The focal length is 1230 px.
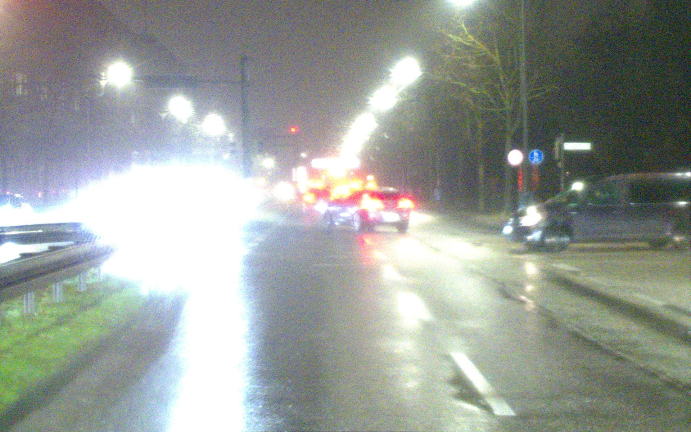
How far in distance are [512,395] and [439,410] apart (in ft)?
2.87

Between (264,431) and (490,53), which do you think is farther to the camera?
(490,53)

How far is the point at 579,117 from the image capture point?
4591 cm

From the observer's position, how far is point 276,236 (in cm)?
4228

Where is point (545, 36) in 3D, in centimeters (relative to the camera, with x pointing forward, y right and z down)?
(5835, 957, -821)

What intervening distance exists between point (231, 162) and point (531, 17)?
59.8 feet

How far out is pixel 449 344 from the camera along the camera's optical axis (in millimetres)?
12558

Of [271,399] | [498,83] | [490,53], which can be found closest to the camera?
[271,399]

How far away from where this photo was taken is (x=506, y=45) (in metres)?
58.0

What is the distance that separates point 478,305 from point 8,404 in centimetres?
918

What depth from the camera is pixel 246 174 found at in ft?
139

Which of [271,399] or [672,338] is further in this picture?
[672,338]

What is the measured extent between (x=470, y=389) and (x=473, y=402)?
0.65 m

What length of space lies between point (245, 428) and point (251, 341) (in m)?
4.49

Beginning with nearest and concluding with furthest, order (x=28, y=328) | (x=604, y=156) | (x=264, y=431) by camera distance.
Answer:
1. (x=264, y=431)
2. (x=28, y=328)
3. (x=604, y=156)

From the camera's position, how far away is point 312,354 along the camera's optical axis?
1165cm

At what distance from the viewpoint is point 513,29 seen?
5651cm

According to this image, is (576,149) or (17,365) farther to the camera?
(576,149)

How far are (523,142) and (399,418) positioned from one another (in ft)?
148

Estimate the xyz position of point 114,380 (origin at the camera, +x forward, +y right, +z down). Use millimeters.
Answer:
(9914, -1836, 1347)

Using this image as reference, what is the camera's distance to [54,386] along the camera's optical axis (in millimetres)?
9024

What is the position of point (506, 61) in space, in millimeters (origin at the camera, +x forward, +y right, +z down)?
(58163, 7685, -7060)

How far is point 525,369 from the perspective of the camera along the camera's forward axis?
10668mm
